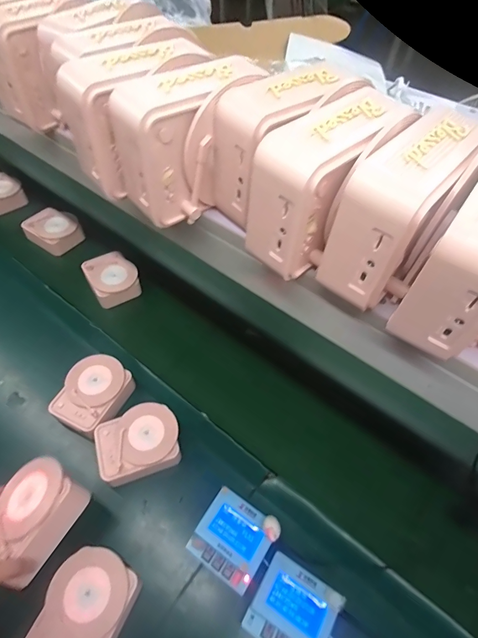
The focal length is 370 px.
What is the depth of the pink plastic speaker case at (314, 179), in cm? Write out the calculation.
Edge pixels: (369, 85), (250, 253)
Physical size ≈ 14.7 cm
Size in pixels = √((369 - 250)² + (253 - 85)²) = 206 px
Distance = focal length × physical size / size in pixels = 370 × 14.7 / 206 = 26.4 cm
